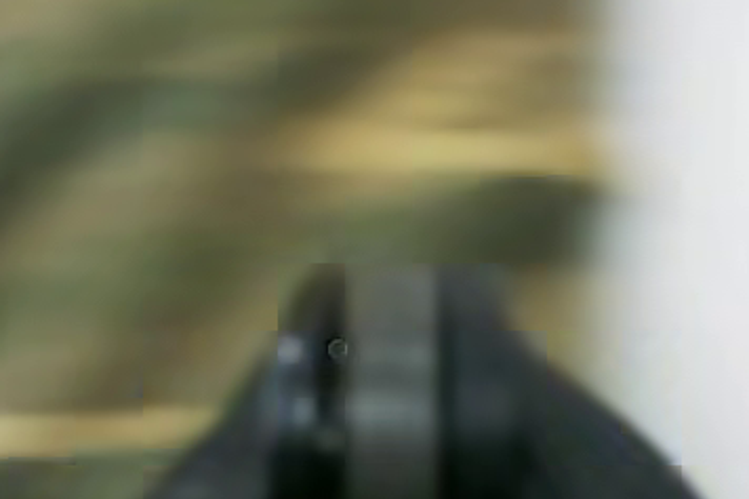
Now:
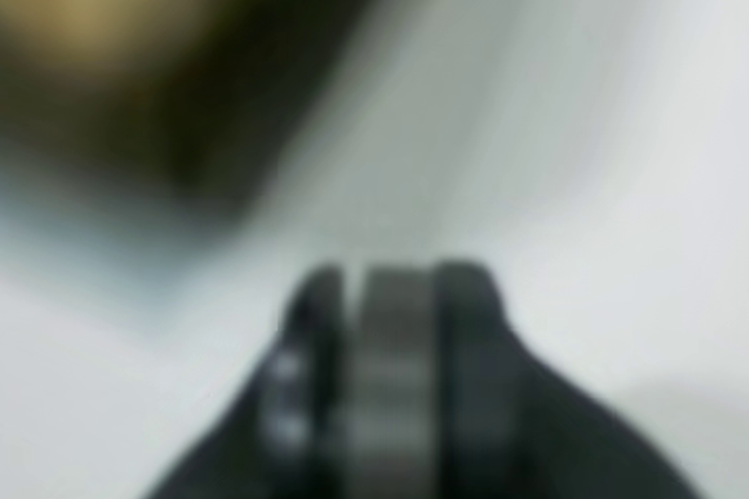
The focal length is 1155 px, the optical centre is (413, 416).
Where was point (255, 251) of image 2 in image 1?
out of view
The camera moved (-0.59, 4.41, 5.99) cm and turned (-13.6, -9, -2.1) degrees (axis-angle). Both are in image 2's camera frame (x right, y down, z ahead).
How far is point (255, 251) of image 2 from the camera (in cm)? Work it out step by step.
Same point in image 1: out of view, so can't triangulate
Depth by eye ~ 18.5 cm
